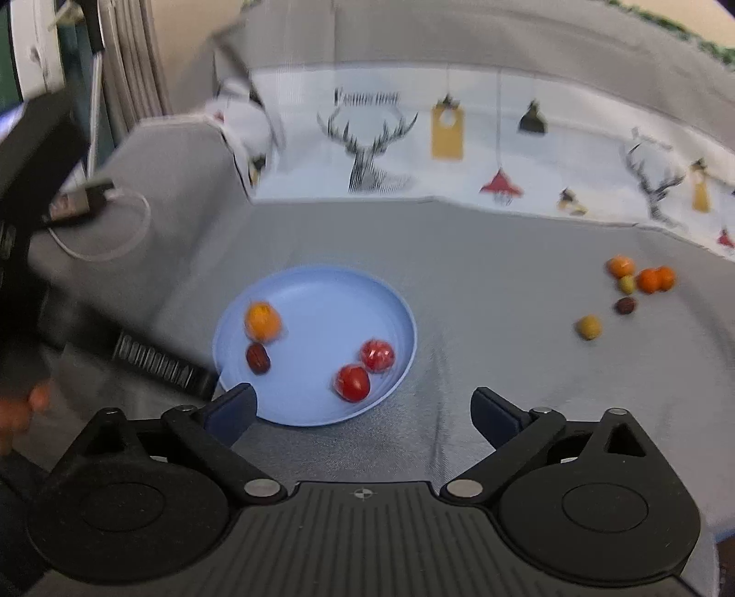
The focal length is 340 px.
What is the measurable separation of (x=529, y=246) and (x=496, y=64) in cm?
37.1

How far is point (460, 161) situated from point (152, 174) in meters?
0.51

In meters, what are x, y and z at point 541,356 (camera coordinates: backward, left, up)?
(-0.323, -0.183, -0.049)

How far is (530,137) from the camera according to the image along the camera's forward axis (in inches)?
21.28

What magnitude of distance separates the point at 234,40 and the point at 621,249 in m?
0.85

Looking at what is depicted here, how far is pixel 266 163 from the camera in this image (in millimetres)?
605

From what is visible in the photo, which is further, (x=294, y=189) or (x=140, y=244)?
(x=294, y=189)

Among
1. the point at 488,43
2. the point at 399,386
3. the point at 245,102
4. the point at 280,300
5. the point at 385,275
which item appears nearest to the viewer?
the point at 399,386

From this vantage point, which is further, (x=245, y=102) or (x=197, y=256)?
(x=245, y=102)

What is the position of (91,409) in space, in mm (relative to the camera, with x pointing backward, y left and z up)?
(-253, 273, -100)

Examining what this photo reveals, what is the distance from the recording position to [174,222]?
386mm

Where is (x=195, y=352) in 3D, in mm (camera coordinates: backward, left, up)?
(-344, 186, -47)

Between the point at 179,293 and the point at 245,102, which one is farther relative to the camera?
the point at 245,102

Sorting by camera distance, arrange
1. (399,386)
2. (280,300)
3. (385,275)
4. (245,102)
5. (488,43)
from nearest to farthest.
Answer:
(399,386) → (280,300) → (385,275) → (488,43) → (245,102)

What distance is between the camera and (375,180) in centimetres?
58.2

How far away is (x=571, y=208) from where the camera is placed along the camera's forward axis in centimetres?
52.1

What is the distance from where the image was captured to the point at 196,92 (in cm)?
62.8

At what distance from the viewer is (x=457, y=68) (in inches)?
20.25

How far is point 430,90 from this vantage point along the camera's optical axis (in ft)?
1.80

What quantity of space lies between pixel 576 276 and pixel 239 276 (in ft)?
1.50

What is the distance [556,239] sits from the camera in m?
0.47

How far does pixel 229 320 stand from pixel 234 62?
1.974 feet

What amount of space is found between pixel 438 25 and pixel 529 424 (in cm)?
69.3
